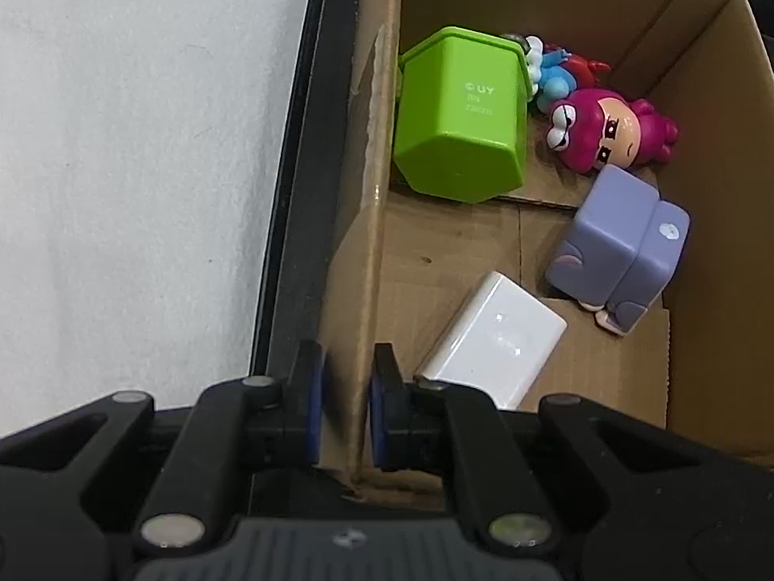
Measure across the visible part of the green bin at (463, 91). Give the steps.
Physical size ≈ 6.7 cm
Edges: (456, 199), (467, 29)
Size in the image = √((467 - 456)² + (199 - 29)²) = 170 px
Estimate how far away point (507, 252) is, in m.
0.245
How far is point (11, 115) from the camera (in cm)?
26.4
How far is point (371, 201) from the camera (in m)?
0.141
